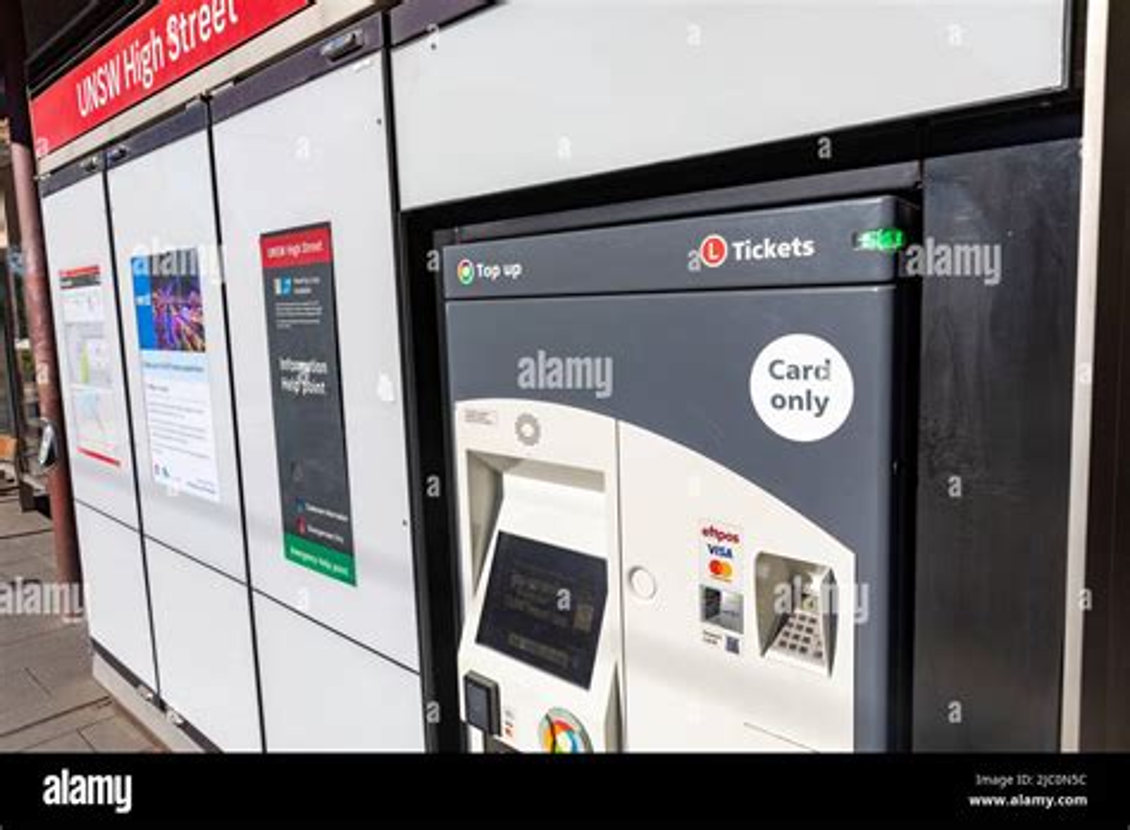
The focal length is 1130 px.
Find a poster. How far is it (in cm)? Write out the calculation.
Pixel: (308, 401)
Opposite edges: (294, 230), (323, 573)
Apparent size = sqrt((323 - 294)**2 + (573 - 230)**2) = 344 px
Real size ~ 74.3 cm
Distance from the camera = focal length * real size / apparent size = 1130 * 74.3 / 344 = 244.1 cm
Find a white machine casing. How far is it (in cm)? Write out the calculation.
Pixel: (551, 513)
Opposite edges: (525, 401), (542, 750)
Apparent size = sqrt((542 - 525)**2 + (750 - 401)**2) = 349 px
Real size ~ 59.4 cm
Distance from the camera = focal length * real size / apparent size = 1130 * 59.4 / 349 = 192.3 cm
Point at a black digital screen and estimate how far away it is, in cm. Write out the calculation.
Pixel: (544, 606)
Opposite edges: (508, 535), (585, 688)
Apparent size = sqrt((585 - 508)**2 + (688 - 535)**2) = 171 px
Real size ~ 29.1 cm
Distance from the camera = focal length * real size / apparent size = 1130 * 29.1 / 171 = 192.3 cm
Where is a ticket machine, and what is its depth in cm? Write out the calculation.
Pixel: (678, 482)
Opposite edges: (654, 750), (706, 220)
Apparent size = sqrt((706 - 654)**2 + (750 - 220)**2) = 533 px
Real size ~ 79.4 cm
Distance from the camera = focal length * real size / apparent size = 1130 * 79.4 / 533 = 168.3 cm
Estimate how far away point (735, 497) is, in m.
1.624
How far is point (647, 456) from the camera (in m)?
1.724
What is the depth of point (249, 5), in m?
2.426
